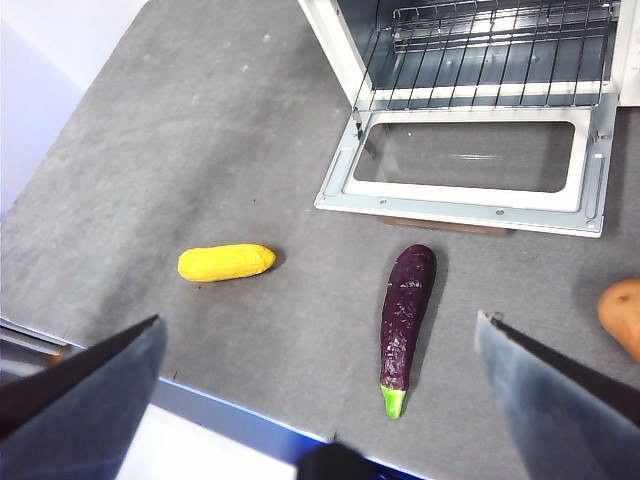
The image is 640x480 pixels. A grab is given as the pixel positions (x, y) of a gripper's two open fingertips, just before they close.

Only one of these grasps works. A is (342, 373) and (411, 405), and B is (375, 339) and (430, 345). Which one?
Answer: B

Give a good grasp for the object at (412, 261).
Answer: [[375, 319], [432, 333]]

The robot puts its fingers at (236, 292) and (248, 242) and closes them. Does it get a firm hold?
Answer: Yes

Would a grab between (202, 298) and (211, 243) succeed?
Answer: Yes

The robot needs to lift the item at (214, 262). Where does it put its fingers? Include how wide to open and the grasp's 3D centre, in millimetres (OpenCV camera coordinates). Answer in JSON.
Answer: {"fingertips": [[219, 295], [238, 242]], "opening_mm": 74, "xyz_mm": [-126, 38, 574]}

